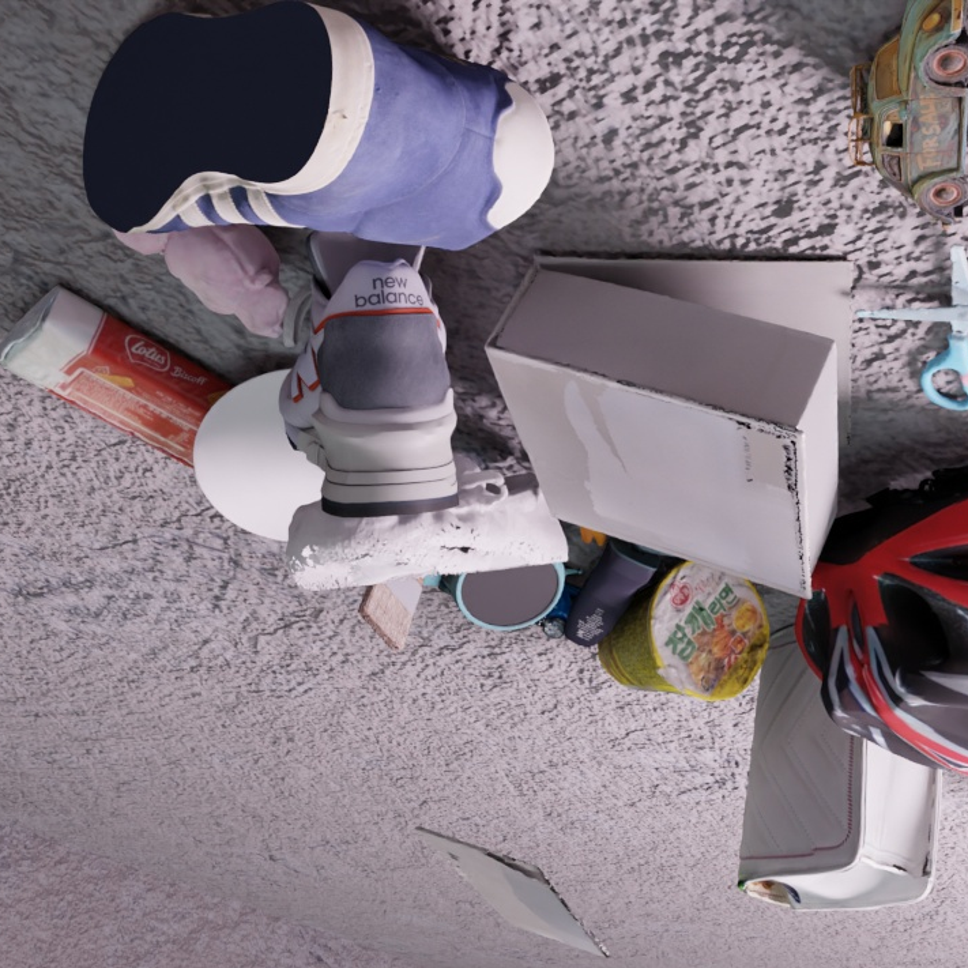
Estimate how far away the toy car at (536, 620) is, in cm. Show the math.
Edges: (444, 585), (577, 594)
Real size across the line of sight ≈ 9.8 cm
Size in pixels = sqrt((577 - 444)^2 + (594 - 585)^2) = 133 px
Focal length ≈ 1250 px
Depth = focal length * real size / size in pixels = 1250 * 9.8 / 133 = 92.1 cm
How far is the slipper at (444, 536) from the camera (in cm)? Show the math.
Edges: (285, 556), (560, 522)
Real size across the line of sight ≈ 15.4 cm
Size in pixels = sqrt((560 - 285)^2 + (556 - 522)^2) = 277 px
Depth = focal length * real size / size in pixels = 1250 * 15.4 / 277 = 69.5 cm
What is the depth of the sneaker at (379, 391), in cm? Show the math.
Edges: (359, 239), (366, 516)
Real size across the line of sight ≈ 13.9 cm
Size in pixels = sqrt((366 - 359)^2 + (516 - 239)^2) = 277 px
Depth = focal length * real size / size in pixels = 1250 * 13.9 / 277 = 62.7 cm
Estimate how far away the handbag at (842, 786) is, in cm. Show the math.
Edges: (790, 629), (790, 908)
Real size across the line of sight ≈ 20.2 cm
Size in pixels = 908 - 629 = 279 px
Depth = focal length * real size / size in pixels = 1250 * 20.2 / 279 = 90.5 cm
